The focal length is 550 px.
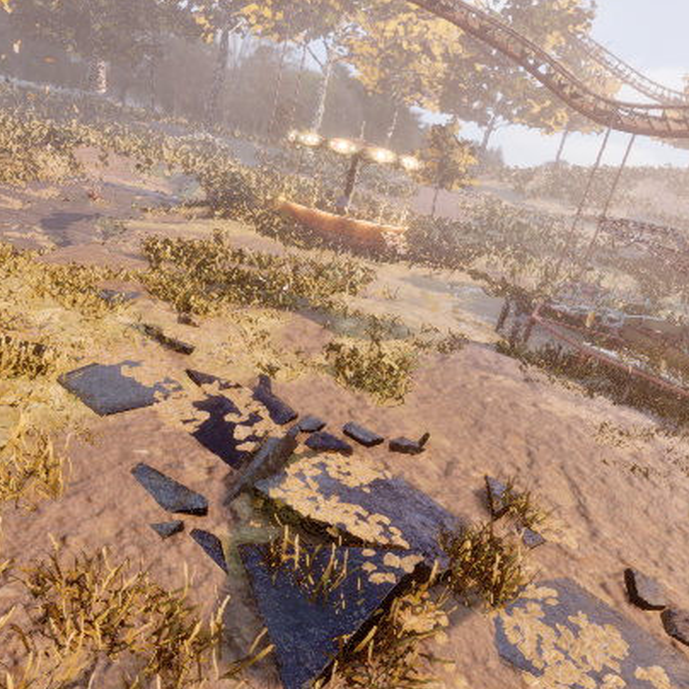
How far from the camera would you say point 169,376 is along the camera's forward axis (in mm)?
9209

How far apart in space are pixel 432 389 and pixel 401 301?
7.27m

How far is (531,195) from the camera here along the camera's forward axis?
60.7m

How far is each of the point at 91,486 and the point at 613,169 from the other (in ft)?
258

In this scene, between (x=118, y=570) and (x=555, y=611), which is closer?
(x=118, y=570)

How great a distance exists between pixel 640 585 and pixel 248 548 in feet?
15.3

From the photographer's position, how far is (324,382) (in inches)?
419

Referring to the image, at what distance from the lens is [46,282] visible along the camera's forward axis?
34.5 ft

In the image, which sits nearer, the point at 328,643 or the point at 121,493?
the point at 328,643

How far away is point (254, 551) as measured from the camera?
551 cm

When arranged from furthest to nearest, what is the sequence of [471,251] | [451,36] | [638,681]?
[451,36] → [471,251] → [638,681]

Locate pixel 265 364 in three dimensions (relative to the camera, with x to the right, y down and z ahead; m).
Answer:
(-1.57, 0.40, 10.61)

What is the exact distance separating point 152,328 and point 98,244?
7.75 metres

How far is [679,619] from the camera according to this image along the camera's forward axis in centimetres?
616

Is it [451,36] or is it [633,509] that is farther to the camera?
[451,36]

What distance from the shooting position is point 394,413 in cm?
1004

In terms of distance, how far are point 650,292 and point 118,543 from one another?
123ft

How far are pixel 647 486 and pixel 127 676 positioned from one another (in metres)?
8.16

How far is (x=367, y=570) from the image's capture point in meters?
5.24

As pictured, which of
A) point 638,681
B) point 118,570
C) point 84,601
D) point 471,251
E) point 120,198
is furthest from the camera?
point 471,251

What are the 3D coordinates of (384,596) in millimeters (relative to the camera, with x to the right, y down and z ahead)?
(357, 2304, 4966)

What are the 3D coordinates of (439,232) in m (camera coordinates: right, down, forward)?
(7.00, -8.30, 41.32)

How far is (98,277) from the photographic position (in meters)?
11.8
